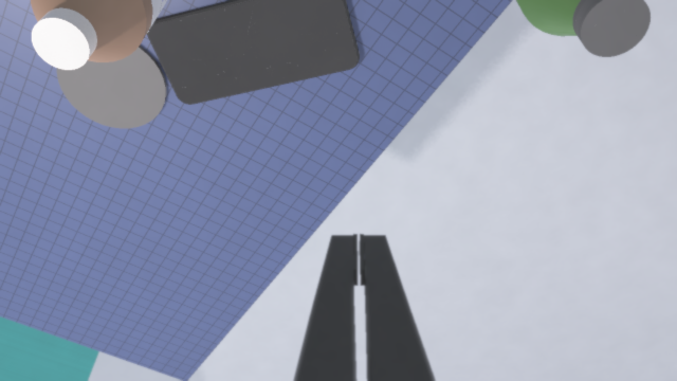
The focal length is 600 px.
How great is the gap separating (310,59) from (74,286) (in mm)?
391

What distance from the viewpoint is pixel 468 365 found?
86.29 inches

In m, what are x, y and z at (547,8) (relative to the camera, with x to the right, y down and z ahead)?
(0.105, -0.091, 0.303)

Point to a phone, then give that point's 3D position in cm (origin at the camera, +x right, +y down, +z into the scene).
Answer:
(252, 46), at (-6.8, -11.3, 47.3)

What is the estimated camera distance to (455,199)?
1.696 meters

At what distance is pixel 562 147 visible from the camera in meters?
1.578

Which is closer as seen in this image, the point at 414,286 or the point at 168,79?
the point at 168,79

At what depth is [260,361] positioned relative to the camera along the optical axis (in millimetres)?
2199

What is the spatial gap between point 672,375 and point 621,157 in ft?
3.564

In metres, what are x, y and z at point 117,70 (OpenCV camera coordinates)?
(-0.180, -0.098, 0.493)

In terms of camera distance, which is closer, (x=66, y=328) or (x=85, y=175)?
(x=85, y=175)

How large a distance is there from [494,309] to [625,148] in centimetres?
69.3

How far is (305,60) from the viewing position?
1.576 ft

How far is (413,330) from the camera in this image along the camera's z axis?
0.449 feet

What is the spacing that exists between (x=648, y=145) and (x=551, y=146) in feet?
0.822

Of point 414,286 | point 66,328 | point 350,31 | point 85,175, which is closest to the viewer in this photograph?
point 350,31

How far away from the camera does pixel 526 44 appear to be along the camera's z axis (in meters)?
1.398

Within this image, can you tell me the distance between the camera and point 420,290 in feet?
6.364

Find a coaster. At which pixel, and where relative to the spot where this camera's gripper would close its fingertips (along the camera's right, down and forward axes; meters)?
[116, 90], offset (-0.191, -0.099, 0.331)
